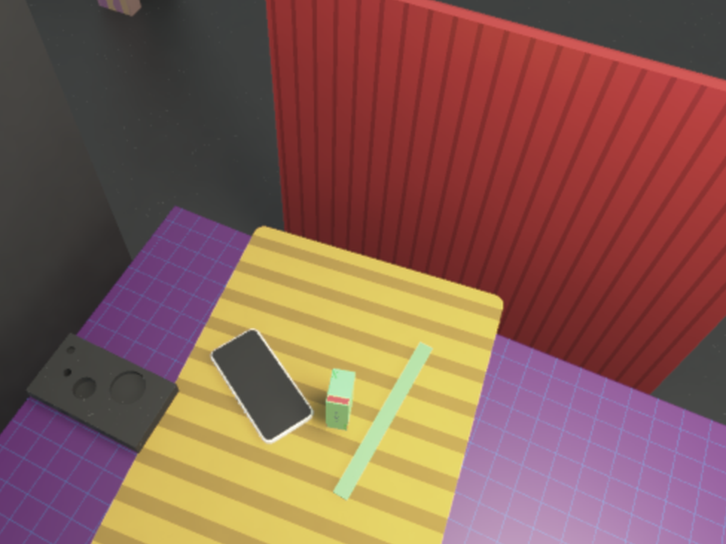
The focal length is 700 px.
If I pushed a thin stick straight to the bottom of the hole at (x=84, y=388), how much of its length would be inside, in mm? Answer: 13
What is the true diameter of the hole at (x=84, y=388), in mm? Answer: 29
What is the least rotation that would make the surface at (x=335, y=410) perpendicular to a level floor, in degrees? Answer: 1
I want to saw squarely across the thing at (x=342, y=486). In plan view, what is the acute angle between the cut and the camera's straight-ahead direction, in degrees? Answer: 61
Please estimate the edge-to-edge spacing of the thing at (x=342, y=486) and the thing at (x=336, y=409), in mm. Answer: 22
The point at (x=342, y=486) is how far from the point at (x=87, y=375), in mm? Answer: 337
